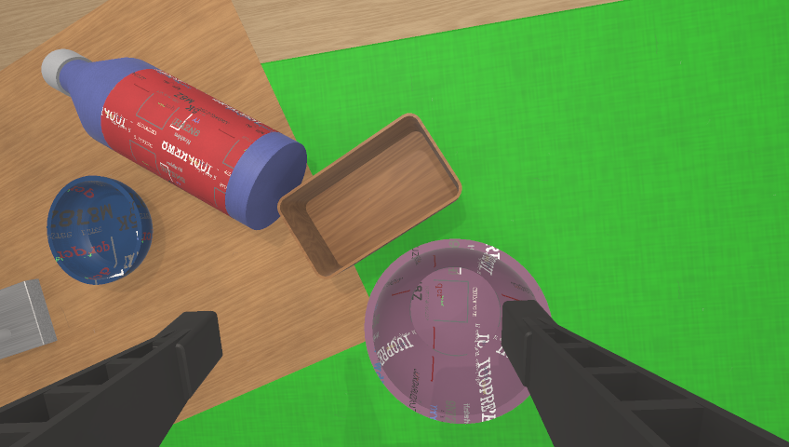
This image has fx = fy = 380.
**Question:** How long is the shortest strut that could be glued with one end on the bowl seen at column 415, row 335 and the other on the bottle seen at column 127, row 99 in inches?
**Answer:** 3.5

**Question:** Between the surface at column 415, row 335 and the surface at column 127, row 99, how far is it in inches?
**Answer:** 9.3

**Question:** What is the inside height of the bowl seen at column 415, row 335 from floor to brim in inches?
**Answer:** 1.8

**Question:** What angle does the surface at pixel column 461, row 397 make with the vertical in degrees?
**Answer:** 16

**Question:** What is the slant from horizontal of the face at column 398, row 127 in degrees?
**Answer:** 89

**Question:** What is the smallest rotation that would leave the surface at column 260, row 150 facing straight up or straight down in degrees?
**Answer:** 35

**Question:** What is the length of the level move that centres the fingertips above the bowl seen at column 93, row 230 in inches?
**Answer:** 9.2

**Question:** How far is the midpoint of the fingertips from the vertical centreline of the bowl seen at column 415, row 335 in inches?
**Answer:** 1.7

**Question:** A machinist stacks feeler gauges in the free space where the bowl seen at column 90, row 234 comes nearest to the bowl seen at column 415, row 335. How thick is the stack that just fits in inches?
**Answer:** 7.0

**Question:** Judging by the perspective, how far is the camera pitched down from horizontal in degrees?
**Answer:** 81

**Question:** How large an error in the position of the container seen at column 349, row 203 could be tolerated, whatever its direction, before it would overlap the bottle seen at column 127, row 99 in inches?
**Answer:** 0.4

